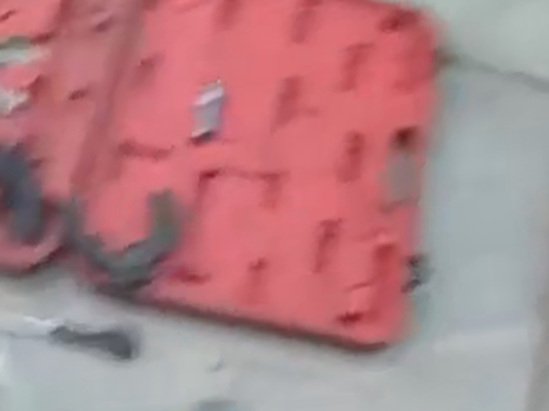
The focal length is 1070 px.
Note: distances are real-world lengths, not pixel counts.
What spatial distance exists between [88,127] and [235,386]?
1.373 ft

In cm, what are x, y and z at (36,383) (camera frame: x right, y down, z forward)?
(-31.8, 24.1, 140.7)

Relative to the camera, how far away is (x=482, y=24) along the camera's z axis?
1.843 meters

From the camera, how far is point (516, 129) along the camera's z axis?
1.846 m

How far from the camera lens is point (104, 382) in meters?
1.428

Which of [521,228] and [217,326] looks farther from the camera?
[521,228]

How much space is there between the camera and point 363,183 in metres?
1.536

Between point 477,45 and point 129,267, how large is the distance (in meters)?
0.758

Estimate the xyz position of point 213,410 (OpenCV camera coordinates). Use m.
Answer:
(-0.076, 0.257, 1.340)

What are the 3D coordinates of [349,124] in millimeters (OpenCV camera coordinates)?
(104, -115, 1552)

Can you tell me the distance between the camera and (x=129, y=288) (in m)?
1.438

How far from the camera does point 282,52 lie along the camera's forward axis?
5.126ft

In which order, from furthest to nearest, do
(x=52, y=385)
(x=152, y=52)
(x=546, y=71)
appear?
(x=546, y=71)
(x=152, y=52)
(x=52, y=385)

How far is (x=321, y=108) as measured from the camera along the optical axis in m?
1.550

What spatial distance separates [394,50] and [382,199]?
0.746ft

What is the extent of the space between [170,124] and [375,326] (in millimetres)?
397

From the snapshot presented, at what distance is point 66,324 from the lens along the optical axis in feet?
4.654

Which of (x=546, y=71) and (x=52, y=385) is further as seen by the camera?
(x=546, y=71)

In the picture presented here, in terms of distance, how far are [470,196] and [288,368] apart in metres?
0.557

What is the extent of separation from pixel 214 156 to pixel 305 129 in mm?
139

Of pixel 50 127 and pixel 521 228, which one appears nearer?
pixel 50 127

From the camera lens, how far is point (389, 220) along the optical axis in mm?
1539

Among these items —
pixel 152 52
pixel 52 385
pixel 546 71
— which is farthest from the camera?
pixel 546 71
